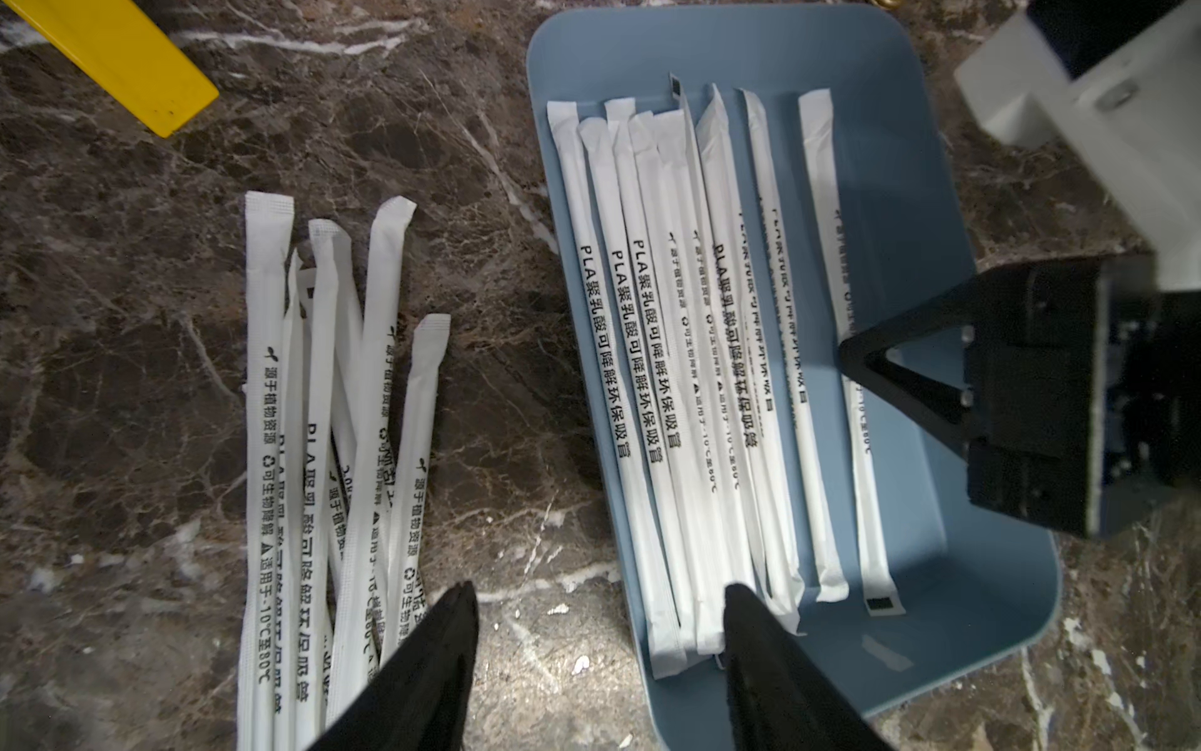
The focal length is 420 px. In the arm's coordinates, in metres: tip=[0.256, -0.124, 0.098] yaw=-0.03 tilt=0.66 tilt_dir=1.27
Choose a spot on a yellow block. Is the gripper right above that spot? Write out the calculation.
Yellow block: at (116, 58)
Spot straight below the gripper: (548, 524)
Error right in the image ~ -0.165 m
Error up in the image ~ 0.164 m
Image right, in the arm's axes = (cos(yaw), sin(yaw)) = (cos(-0.03), sin(-0.03)) = (1.000, -0.030)
Image up, in the arm's axes = (-sin(yaw), cos(yaw)) = (0.030, 1.000)
Move = error right * image right + error up * image up = -0.165 * (1.000, -0.030) + 0.164 * (0.030, 1.000) = (-0.160, 0.169) m
Target = tip + move = (0.256, -0.124) + (-0.160, 0.169) = (0.096, 0.045) m
Length of the move = sqrt((-0.160)**2 + 0.169**2) = 0.233 m
Lined up (within 0.02 m)? 0.233 >= 0.02, so no
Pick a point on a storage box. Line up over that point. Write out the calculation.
Storage box: at (909, 194)
Spot straight below the gripper: (548, 524)
Error right in the image ~ 0.174 m
Error up in the image ~ 0.144 m
Image right, in the arm's axes = (cos(yaw), sin(yaw)) = (cos(-0.03), sin(-0.03)) = (1.000, -0.030)
Image up, in the arm's axes = (-sin(yaw), cos(yaw)) = (0.030, 1.000)
Move = error right * image right + error up * image up = 0.174 * (1.000, -0.030) + 0.144 * (0.030, 1.000) = (0.178, 0.139) m
Target = tip + move = (0.256, -0.124) + (0.178, 0.139) = (0.434, 0.015) m
Length of the move = sqrt(0.178**2 + 0.139**2) = 0.226 m
Lined up before the move (within 0.02 m)? 0.226 >= 0.02, so no
